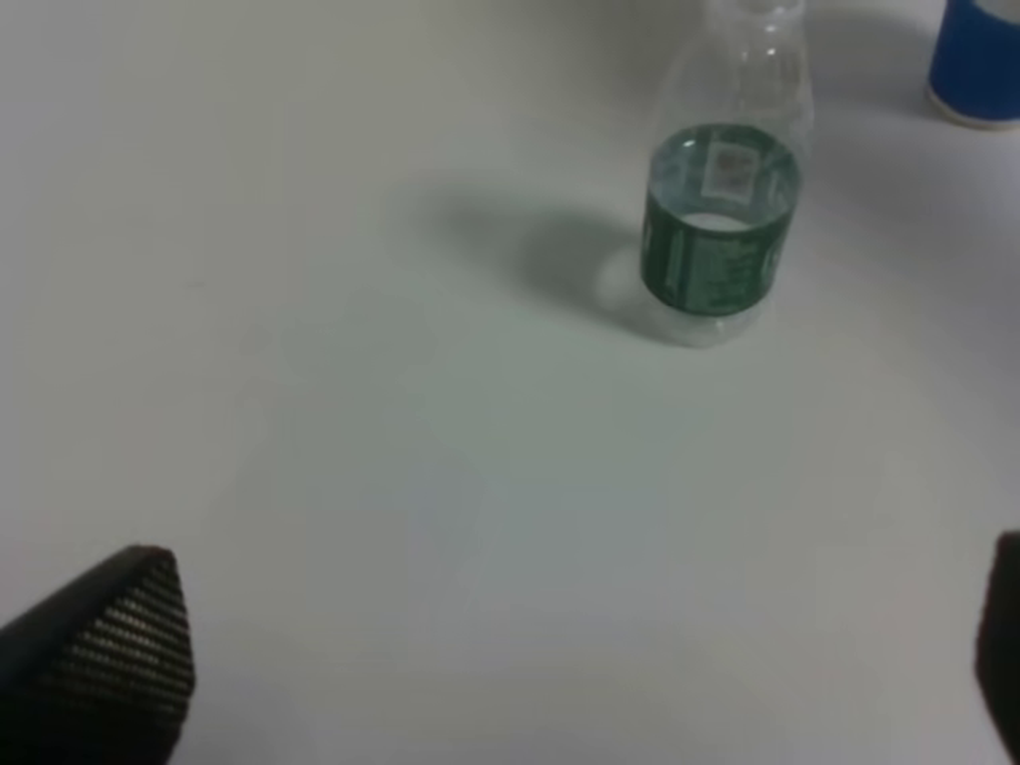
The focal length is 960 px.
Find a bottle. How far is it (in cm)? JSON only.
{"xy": [735, 123], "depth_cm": 34.0}
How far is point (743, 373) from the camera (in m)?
0.409
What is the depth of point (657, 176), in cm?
36.4
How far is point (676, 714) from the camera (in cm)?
32.4
